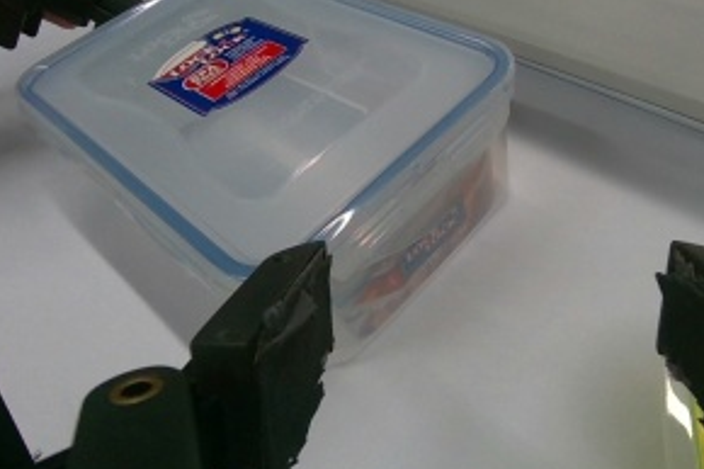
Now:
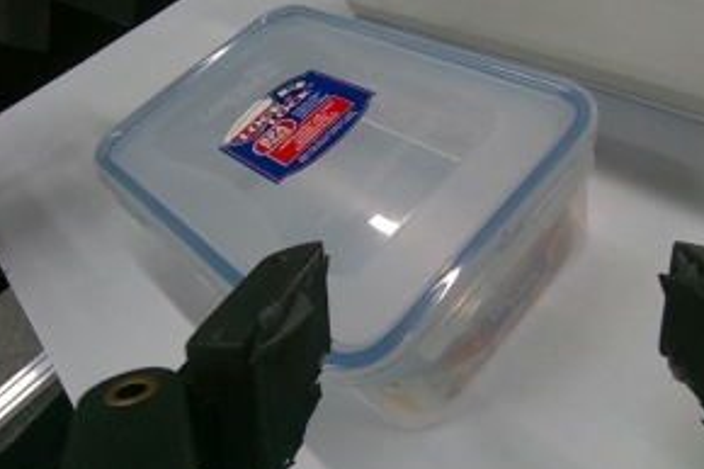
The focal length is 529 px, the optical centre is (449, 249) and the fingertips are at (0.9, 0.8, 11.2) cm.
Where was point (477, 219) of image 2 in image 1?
[391, 153]
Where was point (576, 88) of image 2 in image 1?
[497, 44]
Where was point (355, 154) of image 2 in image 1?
[281, 94]
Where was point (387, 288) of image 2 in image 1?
[298, 211]
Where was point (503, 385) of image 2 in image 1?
[419, 328]
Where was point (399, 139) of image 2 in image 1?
[326, 82]
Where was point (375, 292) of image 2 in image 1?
[285, 215]
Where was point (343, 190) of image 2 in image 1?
[267, 124]
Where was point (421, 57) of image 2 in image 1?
[355, 11]
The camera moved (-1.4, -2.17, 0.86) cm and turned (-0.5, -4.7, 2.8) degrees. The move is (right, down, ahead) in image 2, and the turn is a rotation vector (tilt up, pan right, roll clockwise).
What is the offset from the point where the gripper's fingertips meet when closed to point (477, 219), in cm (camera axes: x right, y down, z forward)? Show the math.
Same point in image 1: (391, 153)
Lens distortion: small
With the camera's turn undone = (391, 153) rotated by (0.5, 4.7, -2.8) degrees = (430, 151)
Parallax in y = 151 - 219 = -68 px
Pixels from centre = 151 - 249 = -98 px
Depth = (focal length · move down - pixels from centre · move ahead) / parallax = (529 · (-2.17) - (-98) · 0.86) / (-68) = (-1147.93 - (-84.28)) / (-68) = -1063.65 / (-68) = 15.6 cm
Right of the camera = (x - centre x) · depth / focal length = (477 - 449) · 15.6 / 529 = 0.8 cm
Down from the camera = (y - centre y) · depth / focal length = (219 - 249) · 15.6 / 529 = -0.9 cm
Offset = (right, down, depth) - fingertips = (0.8, -0.9, 15.6) - (0.9, 0.8, 11.2) = (-0.1, -1.7, 4.4) cm
Between the fingers? no
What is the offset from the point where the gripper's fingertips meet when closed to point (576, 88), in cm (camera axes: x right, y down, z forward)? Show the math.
Same point in image 1: (497, 44)
Lens distortion: small
With the camera's turn undone = (497, 44) rotated by (0.5, 4.7, -2.8) degrees = (531, 33)
Parallax in y = 33 - 88 = -55 px
Pixels from centre = 33 - 249 = -216 px
Depth = (focal length · move down - pixels from centre · move ahead) / parallax = (529 · (-2.17) - (-216) · 0.86) / (-55) = (-1147.93 - (-185.76)) / (-55) = -962.17 / (-55) = 17.5 cm
Right of the camera = (x - centre x) · depth / focal length = (576 - 449) · 17.5 / 529 = 4.2 cm
Down from the camera = (y - centre y) · depth / focal length = (88 - 249) · 17.5 / 529 = -5.3 cm
Offset = (right, down, depth) - fingertips = (4.2, -5.3, 17.5) - (0.9, 0.8, 11.2) = (3.3, -6.1, 6.3) cm
Between the fingers? no
